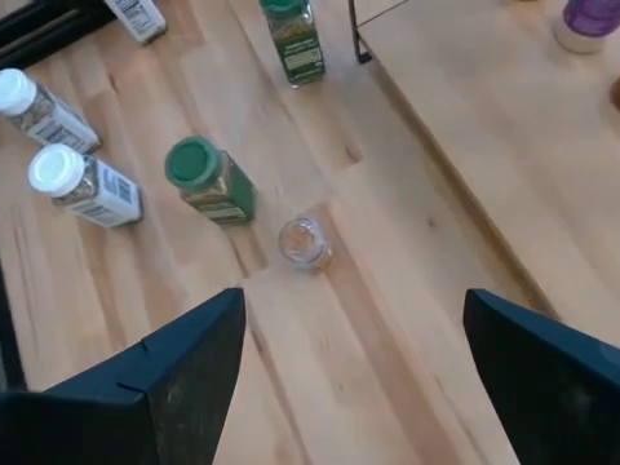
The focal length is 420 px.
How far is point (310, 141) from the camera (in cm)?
43.9
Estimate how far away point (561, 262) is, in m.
0.322
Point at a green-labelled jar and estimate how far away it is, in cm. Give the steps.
Position in the image: (204, 173)
Edges: (191, 204), (233, 162)
Apparent span = √((233 - 191)² + (204 - 162)²) = 59 px
Physical span ≈ 5.0 cm
Depth = focal length · physical span / apparent span = 420 · 5.0 / 59 = 35.6 cm
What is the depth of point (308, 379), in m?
0.373
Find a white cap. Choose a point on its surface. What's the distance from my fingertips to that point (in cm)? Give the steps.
Where the fingertips would meet: pixel (357, 306), depth ≈ 10.9 cm
White cap: pixel (58, 163), depth ≈ 35.6 cm
Ahead = object depth - fingertip depth = 35.6 - 10.9 = 24.7 cm
Right of the fingertips ≈ -23.2 cm
Down from the fingertips ≈ -8.0 cm
Total distance = √(ahead² + right² + down²) = √(24.7² + (-23.2)² + (-8.0)²) = 34.8 cm
